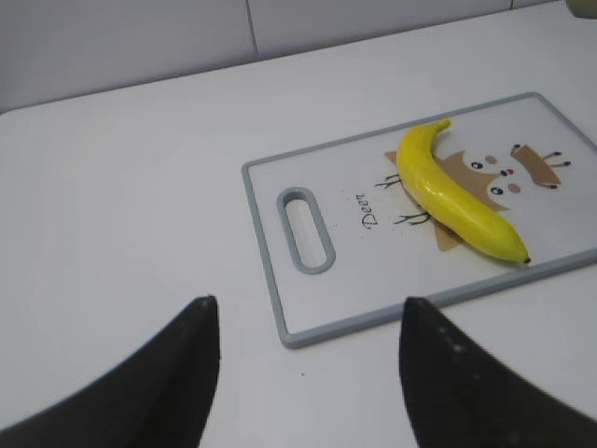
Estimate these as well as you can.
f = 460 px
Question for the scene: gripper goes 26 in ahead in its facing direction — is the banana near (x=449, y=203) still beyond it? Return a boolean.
false

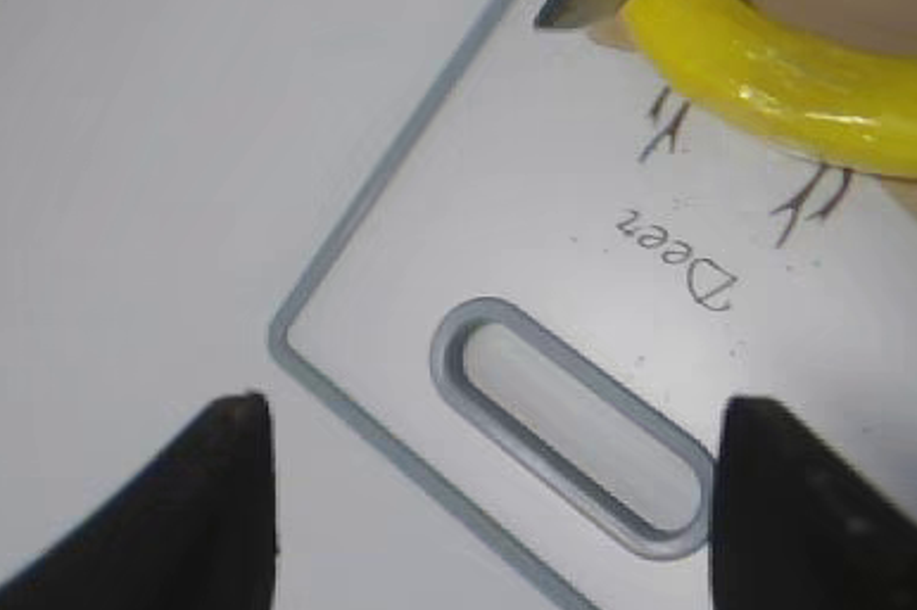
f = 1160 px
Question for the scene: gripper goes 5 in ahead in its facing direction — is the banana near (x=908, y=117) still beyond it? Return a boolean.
true

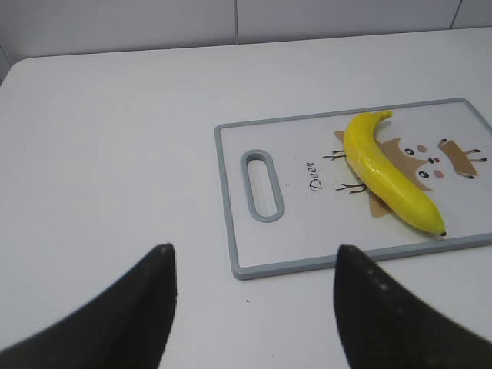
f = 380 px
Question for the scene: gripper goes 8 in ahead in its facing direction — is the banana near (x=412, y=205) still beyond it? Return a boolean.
true

